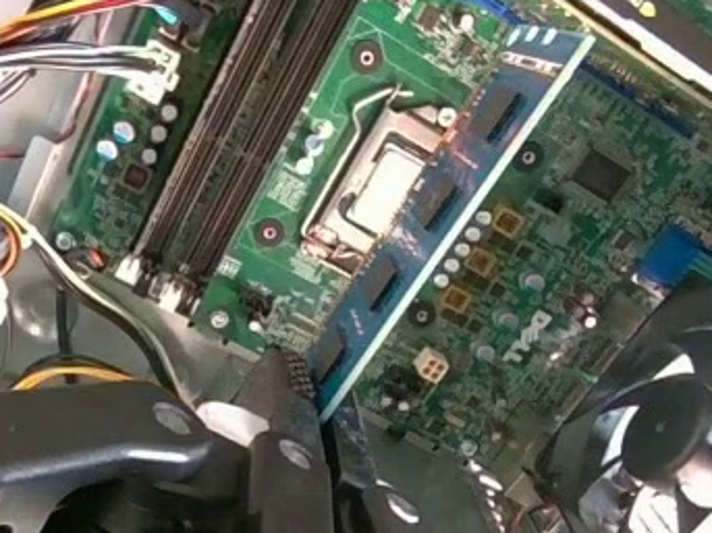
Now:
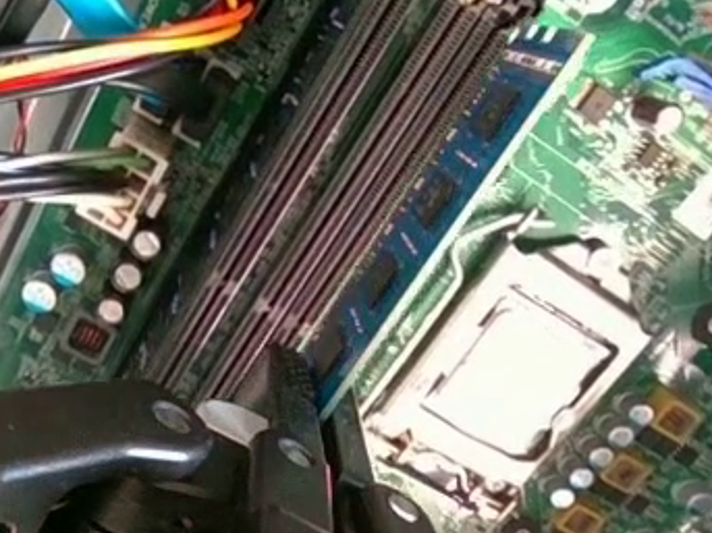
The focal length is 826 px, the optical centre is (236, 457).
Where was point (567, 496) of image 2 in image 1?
[444, 279]
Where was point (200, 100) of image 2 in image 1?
[197, 20]
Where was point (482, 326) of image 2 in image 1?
[375, 161]
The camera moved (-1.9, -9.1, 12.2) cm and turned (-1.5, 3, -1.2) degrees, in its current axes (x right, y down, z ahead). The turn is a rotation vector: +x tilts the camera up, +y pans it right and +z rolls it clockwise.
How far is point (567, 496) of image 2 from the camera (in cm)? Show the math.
Match in image 1: (444, 279)
Lens distortion: small
With the camera's turn undone = (444, 279) rotated by (1.5, -3, 1.2) degrees = (404, 262)
Parallax in y = 262 - 496 = -234 px
Pixels from centre = 262 - 457 = -195 px
Depth = (focal length · move down - pixels from centre · move ahead) / parallax = (826 · (-9.1) - (-195) · 12.2) / (-234) = (-7516.6 - (-2379)) / (-234) = -5137.6 / (-234) = 22.0 cm
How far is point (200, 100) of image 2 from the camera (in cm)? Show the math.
Match in image 1: (197, 20)
Lens distortion: small
With the camera's turn undone = (197, 20) rotated by (1.5, -3, 1.2) degrees = (162, -11)
Parallax in y = -11 - 100 = -111 px
Pixels from centre = -11 - 457 = -468 px
Depth = (focal length · move down - pixels from centre · move ahead) / parallax = (826 · (-9.1) - (-468) · 12.2) / (-111) = (-7516.6 - (-5709.6)) / (-111) = -1807 / (-111) = 16.3 cm
